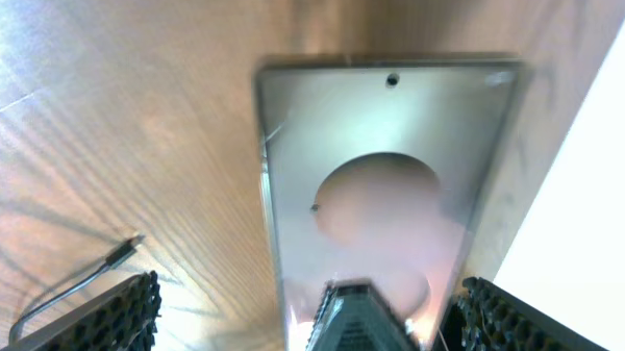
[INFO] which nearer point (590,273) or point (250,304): Point (250,304)
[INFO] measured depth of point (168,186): 10 inches
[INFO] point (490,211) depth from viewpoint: 22 inches
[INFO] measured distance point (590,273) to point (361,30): 24 inches
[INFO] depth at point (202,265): 14 inches
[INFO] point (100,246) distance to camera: 11 inches
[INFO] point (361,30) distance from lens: 9 inches
